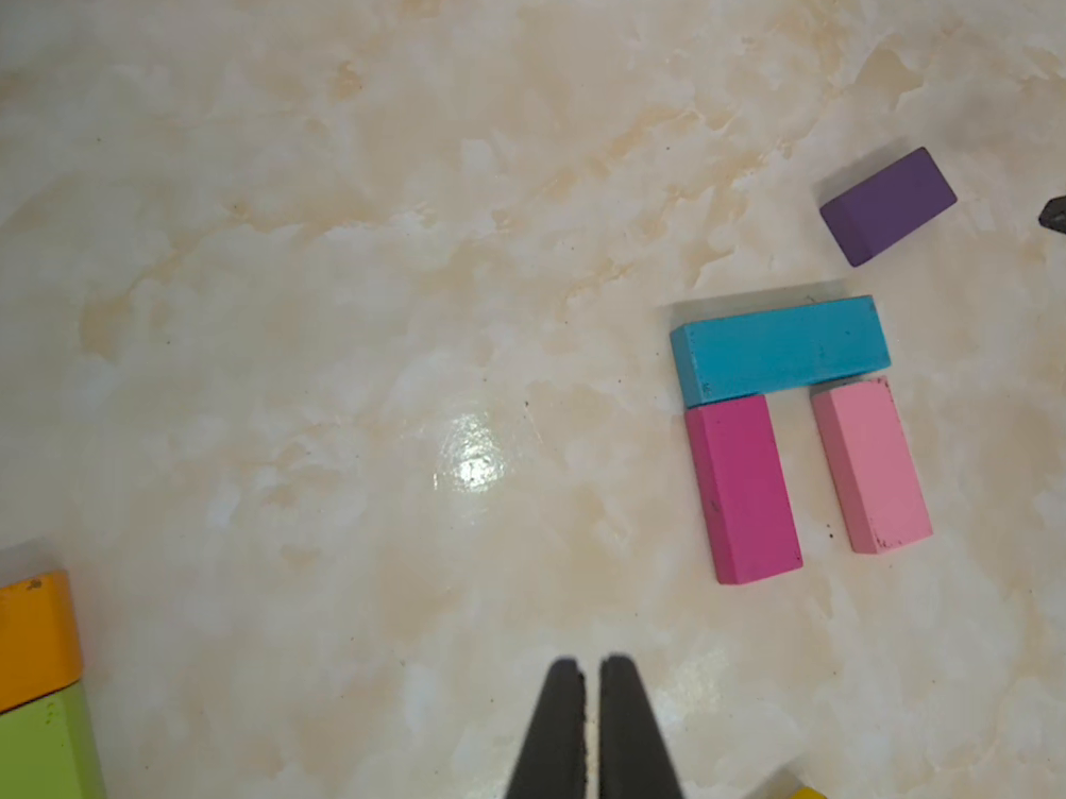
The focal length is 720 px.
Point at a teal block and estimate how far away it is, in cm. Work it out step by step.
Position in the image: (800, 346)
Edge pixels: (773, 310), (787, 388)
Size in the image = √((787 − 773)² + (388 − 310)²) = 79 px
True size ≈ 2.9 cm
Depth = focal length × true size / size in the image = 720 × 2.9 / 79 = 26.4 cm
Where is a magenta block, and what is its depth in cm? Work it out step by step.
Position in the image: (744, 492)
Edge pixels: (701, 499), (783, 482)
Size in the image = √((783 − 701)² + (499 − 482)²) = 84 px
True size ≈ 3.2 cm
Depth = focal length × true size / size in the image = 720 × 3.2 / 84 = 27.4 cm
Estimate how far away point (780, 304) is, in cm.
30.4
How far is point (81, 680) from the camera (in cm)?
20.0
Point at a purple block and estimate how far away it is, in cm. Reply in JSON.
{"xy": [907, 191], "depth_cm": 32.2}
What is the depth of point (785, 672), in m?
0.262
